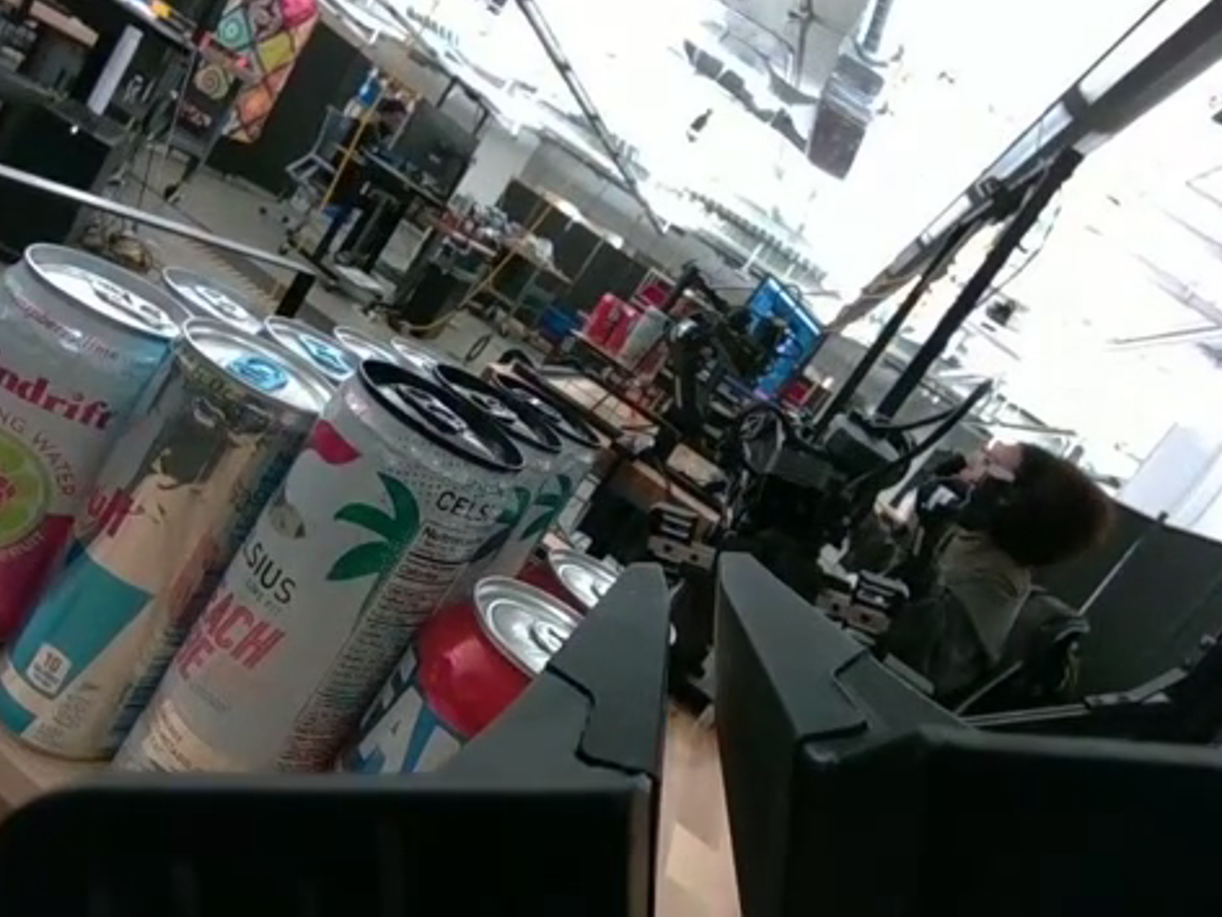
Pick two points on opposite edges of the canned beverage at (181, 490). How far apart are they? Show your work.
Real size ~ 13.8 cm
Endpoints: (34, 745), (267, 344)
Apparent size = sqrt((267 - 34)**2 + (745 - 344)**2) = 464 px
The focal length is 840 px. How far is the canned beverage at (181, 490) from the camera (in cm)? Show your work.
Depth = focal length * real size / apparent size = 840 * 13.8 / 464 = 25.0 cm
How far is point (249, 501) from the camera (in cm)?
23.7
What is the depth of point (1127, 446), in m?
4.58
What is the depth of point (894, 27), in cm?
386.9
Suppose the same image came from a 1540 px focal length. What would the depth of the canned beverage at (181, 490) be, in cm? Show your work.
Depth = focal length * real size / apparent size = 1540 * 13.8 / 464 = 45.8 cm
